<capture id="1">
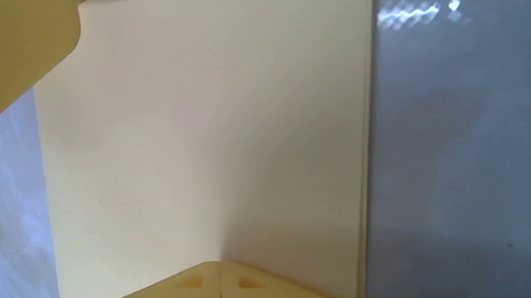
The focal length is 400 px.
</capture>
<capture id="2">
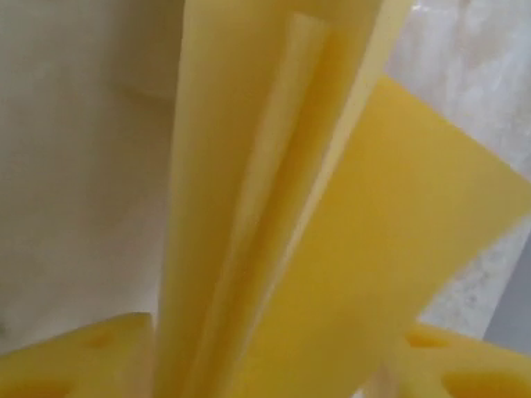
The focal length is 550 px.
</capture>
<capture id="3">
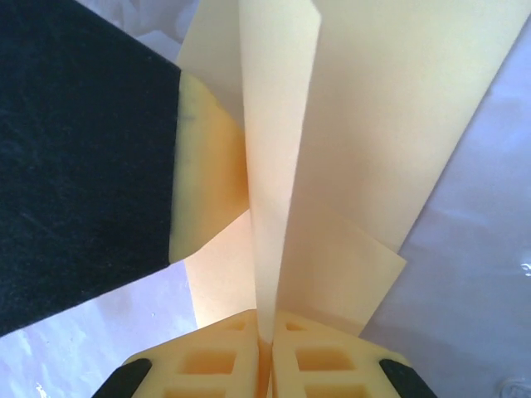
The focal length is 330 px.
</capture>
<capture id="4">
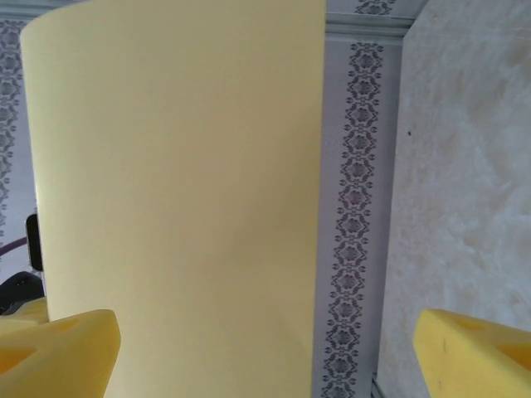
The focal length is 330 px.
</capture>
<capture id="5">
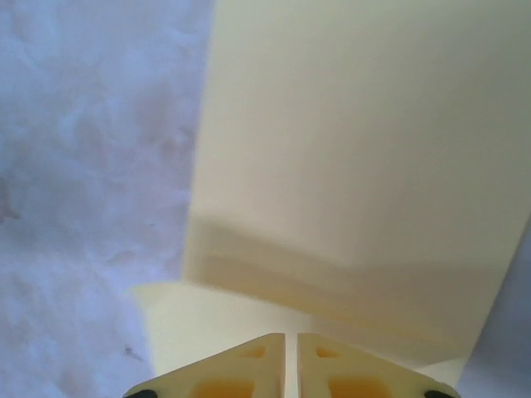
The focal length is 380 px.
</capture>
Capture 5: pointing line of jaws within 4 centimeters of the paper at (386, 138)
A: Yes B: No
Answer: B
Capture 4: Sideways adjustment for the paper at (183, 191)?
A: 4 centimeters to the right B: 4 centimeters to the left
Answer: B
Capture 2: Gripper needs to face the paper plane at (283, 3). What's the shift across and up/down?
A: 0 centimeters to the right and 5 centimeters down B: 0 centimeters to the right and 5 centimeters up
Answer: B
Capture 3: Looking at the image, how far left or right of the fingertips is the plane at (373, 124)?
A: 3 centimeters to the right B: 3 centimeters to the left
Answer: A
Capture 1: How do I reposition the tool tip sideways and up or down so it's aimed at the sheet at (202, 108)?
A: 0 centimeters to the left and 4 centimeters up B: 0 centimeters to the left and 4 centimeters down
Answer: A
